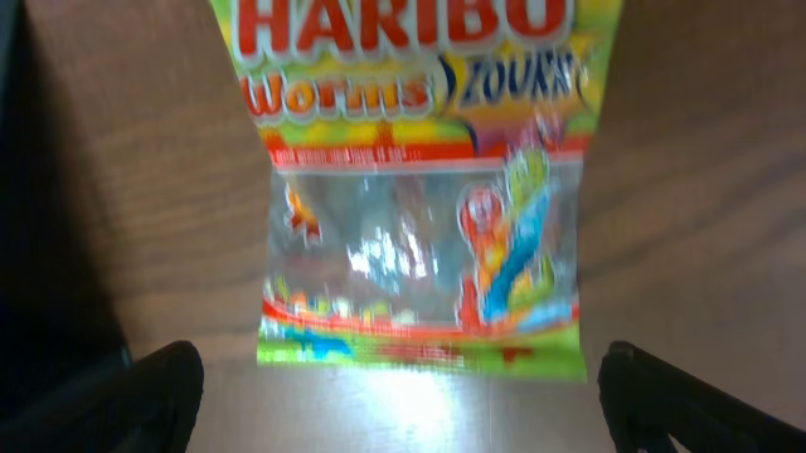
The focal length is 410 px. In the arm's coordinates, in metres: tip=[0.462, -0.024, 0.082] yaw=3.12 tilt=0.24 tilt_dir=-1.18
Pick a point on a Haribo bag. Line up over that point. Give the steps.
Haribo bag: pixel (423, 100)
Where the gripper would land: (415, 285)
Offset right in the picture ≈ 0.003 m
Offset up in the picture ≈ 0.065 m
Picture right, in the arm's axes = (cos(yaw), sin(yaw)) = (cos(3.12), sin(3.12)) = (-1.000, 0.022)
Picture up, in the arm's axes = (-sin(yaw), cos(yaw)) = (-0.022, -1.000)
Move = offset right × picture right + offset up × picture up = 0.003 × (-1.000, 0.022) + 0.065 × (-0.022, -1.000) = (-0.004, -0.065) m
New position = tip + move = (0.462, -0.024) + (-0.004, -0.065) = (0.458, -0.089) m
Distance to move = √((-0.004)² + (-0.065)²) = 0.065 m
Already lined up (within 0.02 m)? 0.065 ≥ 0.02, so no
